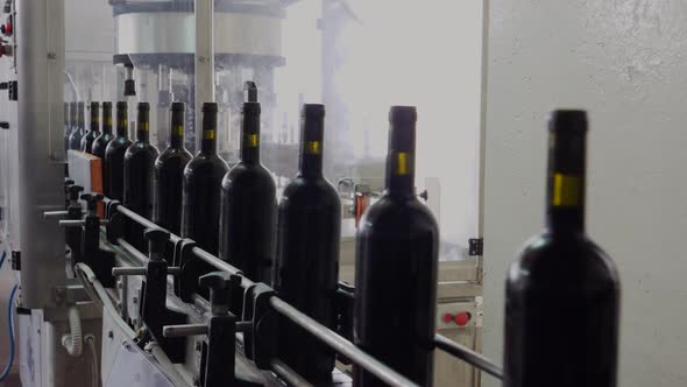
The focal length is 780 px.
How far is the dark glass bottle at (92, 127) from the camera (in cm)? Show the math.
Opposite edges: (98, 101), (86, 152)
Real span ~ 17.8 cm
Span in pixels = sqrt((98 - 86)**2 + (152 - 101)**2) = 52 px
Distance from the camera = focal length * real span / span in pixels = 780 * 17.8 / 52 = 267.0 cm
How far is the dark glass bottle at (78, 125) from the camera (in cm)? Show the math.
Opposite edges: (83, 101), (72, 149)
Real span ~ 20.3 cm
Span in pixels = sqrt((83 - 72)**2 + (149 - 101)**2) = 49 px
Distance from the camera = focal length * real span / span in pixels = 780 * 20.3 / 49 = 323.1 cm
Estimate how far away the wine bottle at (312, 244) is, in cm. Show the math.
Opposite edges: (314, 102), (303, 377)
Real span ~ 27.9 cm
Span in pixels = sqrt((314 - 303)**2 + (377 - 102)**2) = 275 px
Distance from the camera = focal length * real span / span in pixels = 780 * 27.9 / 275 = 79.1 cm
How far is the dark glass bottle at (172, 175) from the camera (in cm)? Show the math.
Opposite edges: (182, 102), (163, 227)
Real span ~ 20.5 cm
Span in pixels = sqrt((182 - 163)**2 + (227 - 102)**2) = 126 px
Distance from the camera = focal length * real span / span in pixels = 780 * 20.5 / 126 = 126.9 cm
